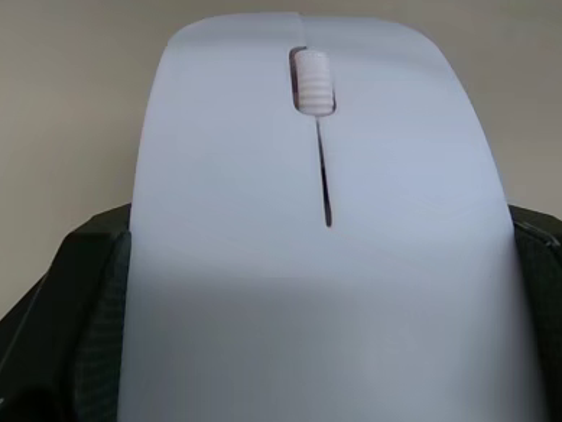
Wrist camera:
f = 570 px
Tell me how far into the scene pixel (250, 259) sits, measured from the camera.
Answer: Pixel (250, 259) lies at roughly 76 millimetres from the camera.
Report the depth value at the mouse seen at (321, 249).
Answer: The mouse seen at (321, 249) has a depth from the camera of 77 millimetres.
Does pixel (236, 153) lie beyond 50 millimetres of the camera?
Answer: Yes.
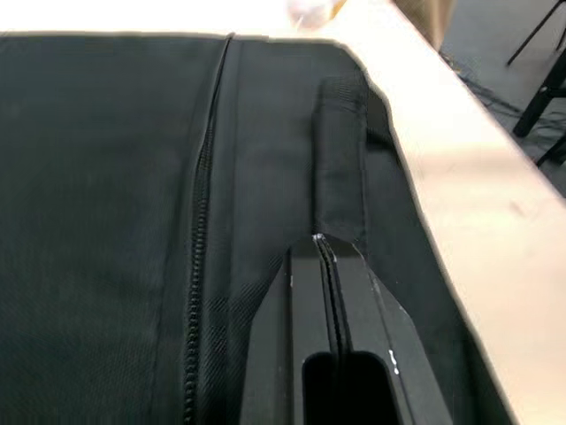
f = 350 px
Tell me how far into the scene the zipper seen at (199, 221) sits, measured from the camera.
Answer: The zipper seen at (199, 221) lies at roughly 104 millimetres from the camera.
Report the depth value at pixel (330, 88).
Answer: Pixel (330, 88) has a depth from the camera of 163 millimetres.
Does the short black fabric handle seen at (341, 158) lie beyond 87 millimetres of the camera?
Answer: Yes.
